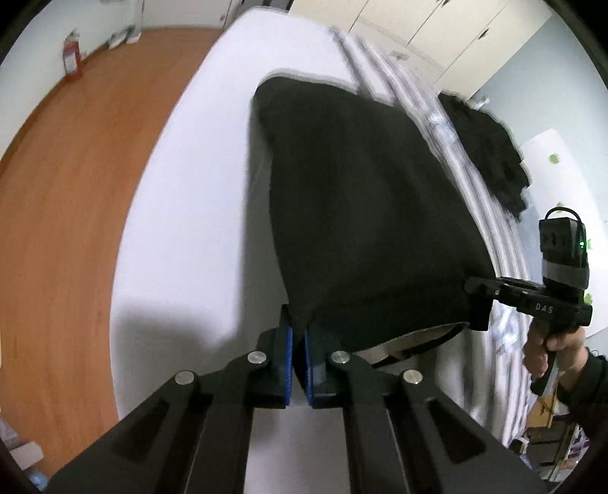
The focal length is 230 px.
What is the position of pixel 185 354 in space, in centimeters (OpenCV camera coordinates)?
(-8.2, 7.6, 14.1)

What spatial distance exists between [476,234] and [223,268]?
0.743ft

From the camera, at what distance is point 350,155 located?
162 mm

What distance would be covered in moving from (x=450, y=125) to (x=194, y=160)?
72.5cm

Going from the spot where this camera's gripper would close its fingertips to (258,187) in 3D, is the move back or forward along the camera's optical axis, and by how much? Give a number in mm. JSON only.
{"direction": "forward", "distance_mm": 79}

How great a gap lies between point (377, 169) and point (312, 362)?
14.6 centimetres

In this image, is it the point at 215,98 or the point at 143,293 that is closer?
the point at 143,293

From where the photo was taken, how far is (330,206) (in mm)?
142

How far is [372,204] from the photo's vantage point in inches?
5.89

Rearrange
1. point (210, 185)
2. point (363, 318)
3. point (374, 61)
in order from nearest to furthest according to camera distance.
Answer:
point (363, 318) → point (210, 185) → point (374, 61)

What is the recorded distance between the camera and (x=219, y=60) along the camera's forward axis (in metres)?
0.28

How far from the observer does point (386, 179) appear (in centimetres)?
16.4

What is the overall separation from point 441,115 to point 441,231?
65.3cm

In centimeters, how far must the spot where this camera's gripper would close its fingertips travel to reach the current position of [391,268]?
6.2

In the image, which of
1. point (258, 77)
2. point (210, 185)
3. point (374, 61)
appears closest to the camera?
point (210, 185)

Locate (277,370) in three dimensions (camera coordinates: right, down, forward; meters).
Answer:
(-0.008, 0.042, 0.072)

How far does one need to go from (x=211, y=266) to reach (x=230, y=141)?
0.445 ft

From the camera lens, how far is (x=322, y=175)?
0.15m

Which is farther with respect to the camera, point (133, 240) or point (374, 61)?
point (374, 61)

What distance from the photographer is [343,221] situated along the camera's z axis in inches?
5.44

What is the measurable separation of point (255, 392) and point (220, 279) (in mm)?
118

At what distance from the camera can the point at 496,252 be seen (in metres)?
0.37

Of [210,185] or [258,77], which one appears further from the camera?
[258,77]

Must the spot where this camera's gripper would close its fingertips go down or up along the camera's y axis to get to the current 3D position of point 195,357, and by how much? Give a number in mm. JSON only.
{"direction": "down", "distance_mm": 43}

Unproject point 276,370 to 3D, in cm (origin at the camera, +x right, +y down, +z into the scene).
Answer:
(-0.8, 4.2, 7.2)

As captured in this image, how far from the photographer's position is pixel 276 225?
138 millimetres

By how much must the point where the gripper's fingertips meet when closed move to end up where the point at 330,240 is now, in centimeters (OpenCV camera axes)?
(1.8, -3.9, 0.2)
